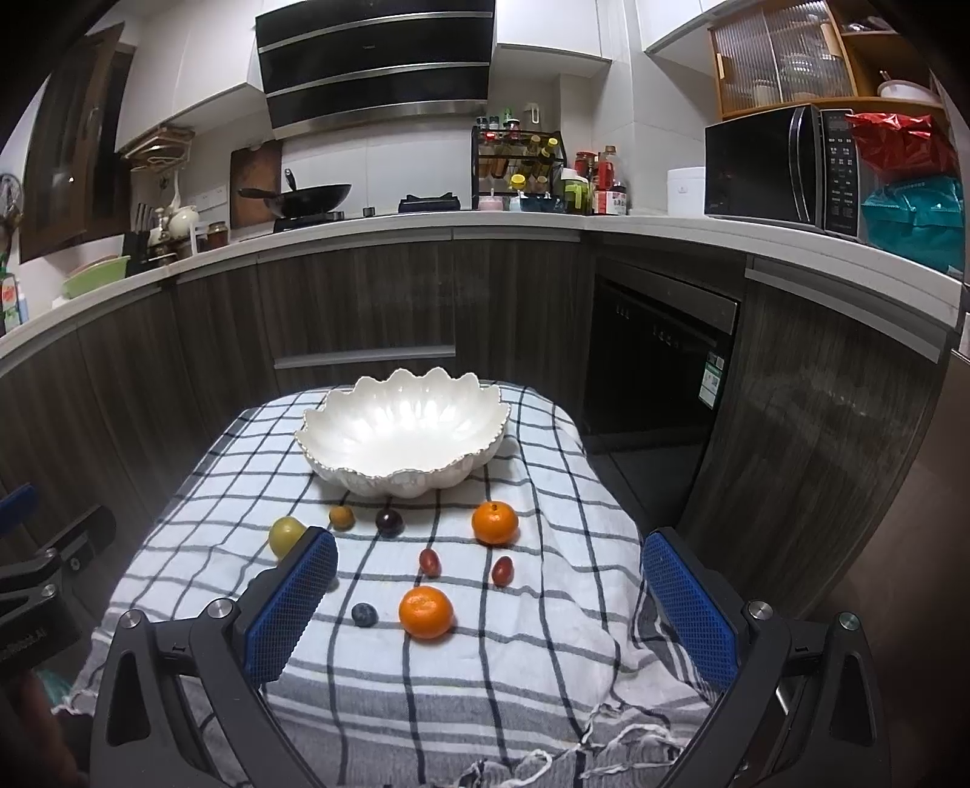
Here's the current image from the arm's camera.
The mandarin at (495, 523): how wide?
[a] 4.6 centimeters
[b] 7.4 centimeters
[a]
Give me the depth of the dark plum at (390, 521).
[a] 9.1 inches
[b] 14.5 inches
[b]
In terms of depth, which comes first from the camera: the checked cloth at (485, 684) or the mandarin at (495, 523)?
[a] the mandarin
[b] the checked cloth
[b]
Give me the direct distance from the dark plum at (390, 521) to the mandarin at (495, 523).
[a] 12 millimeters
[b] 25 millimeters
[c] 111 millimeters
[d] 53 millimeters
[c]
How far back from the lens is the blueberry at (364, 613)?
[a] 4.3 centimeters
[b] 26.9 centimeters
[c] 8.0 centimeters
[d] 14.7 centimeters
[b]
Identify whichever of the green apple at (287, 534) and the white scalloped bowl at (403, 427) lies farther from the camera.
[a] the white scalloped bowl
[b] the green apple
[a]
